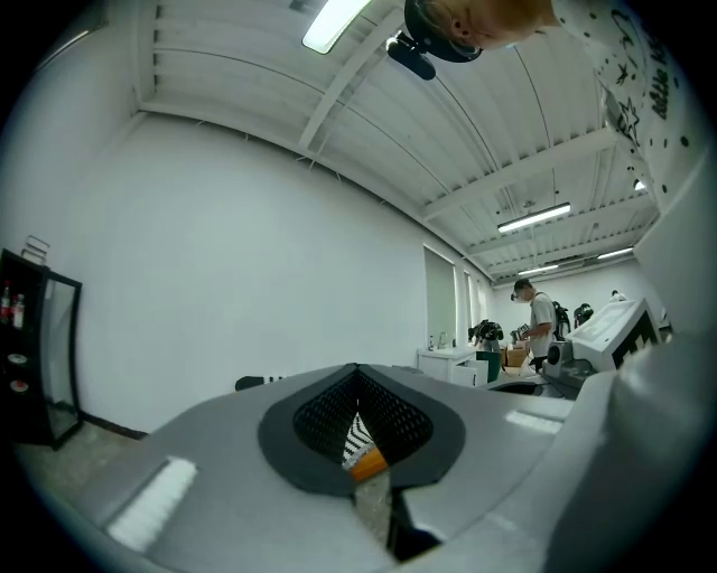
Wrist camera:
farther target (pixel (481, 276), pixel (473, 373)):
Pixel (481, 276).
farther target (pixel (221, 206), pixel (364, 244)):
Pixel (364, 244).
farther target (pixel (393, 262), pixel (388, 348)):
Pixel (393, 262).
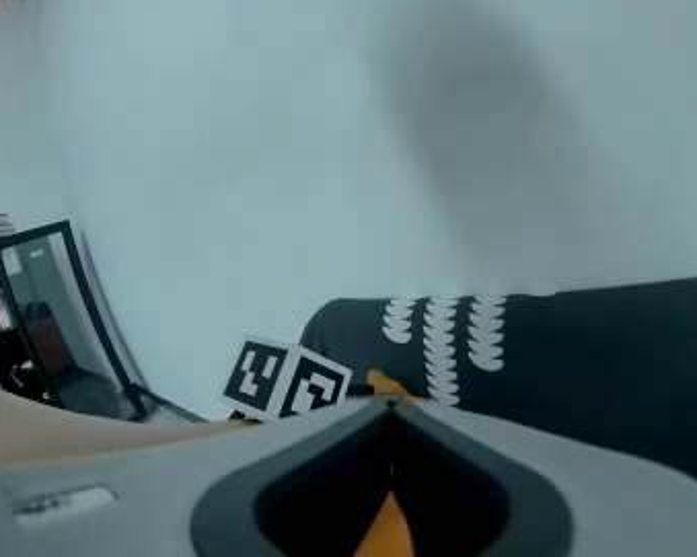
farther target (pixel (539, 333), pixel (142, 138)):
Pixel (142, 138).
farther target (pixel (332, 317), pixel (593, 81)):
Pixel (332, 317).
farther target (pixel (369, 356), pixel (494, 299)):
Pixel (369, 356).
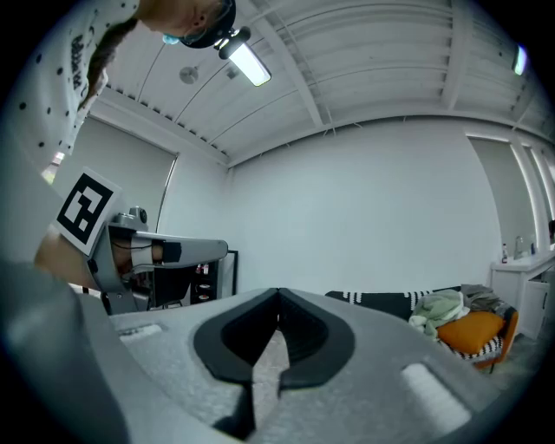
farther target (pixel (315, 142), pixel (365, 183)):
Pixel (315, 142).
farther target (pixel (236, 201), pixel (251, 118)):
Pixel (236, 201).
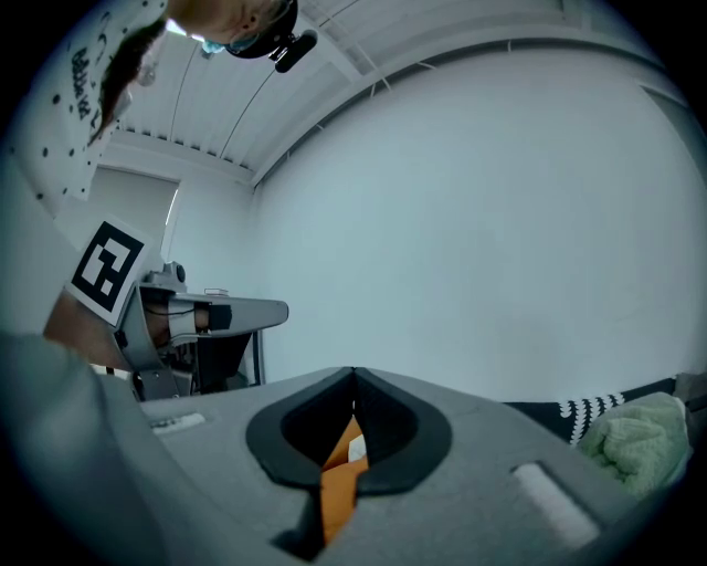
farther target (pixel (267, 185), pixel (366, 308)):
Pixel (267, 185).
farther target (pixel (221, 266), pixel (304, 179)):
Pixel (221, 266).
